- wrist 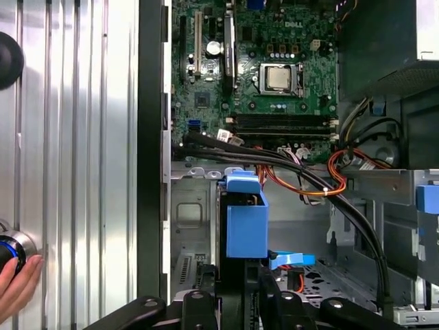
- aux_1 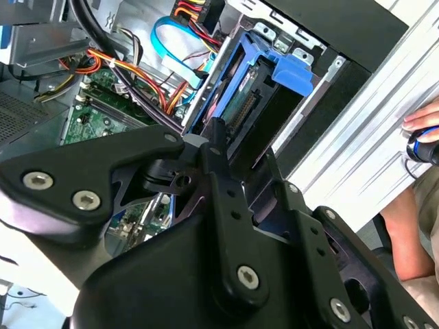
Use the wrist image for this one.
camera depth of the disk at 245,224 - 131 millimeters
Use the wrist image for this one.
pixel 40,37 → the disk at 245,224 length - 432 millimeters
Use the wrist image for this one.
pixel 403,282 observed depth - 264 millimeters
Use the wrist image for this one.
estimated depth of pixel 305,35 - 391 millimeters
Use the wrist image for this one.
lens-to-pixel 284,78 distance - 385 millimeters
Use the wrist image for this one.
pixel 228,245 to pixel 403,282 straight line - 233 millimeters
